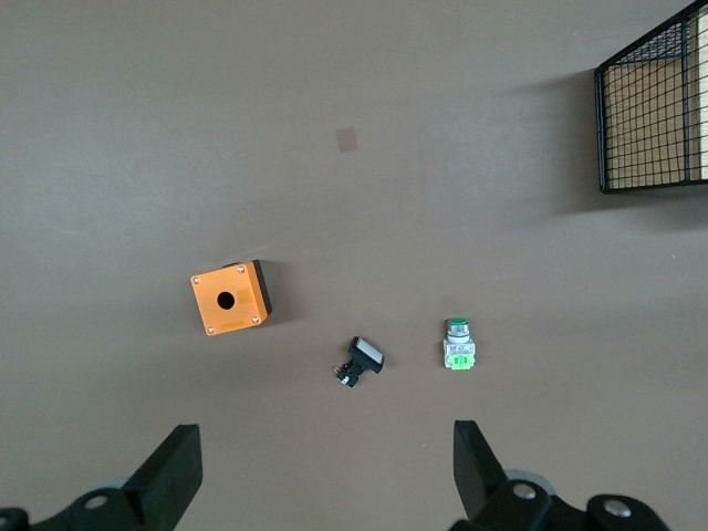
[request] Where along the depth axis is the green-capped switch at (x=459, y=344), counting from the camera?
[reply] 555 mm
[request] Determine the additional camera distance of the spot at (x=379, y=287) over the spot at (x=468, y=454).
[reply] 446 mm
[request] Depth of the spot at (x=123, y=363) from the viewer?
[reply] 599 mm
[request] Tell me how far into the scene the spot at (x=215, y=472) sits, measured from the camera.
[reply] 619 mm
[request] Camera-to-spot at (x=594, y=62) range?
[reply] 529 mm
